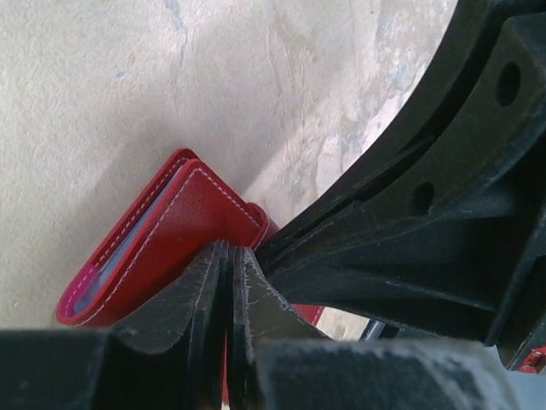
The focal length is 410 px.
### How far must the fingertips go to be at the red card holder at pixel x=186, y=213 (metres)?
0.021 metres

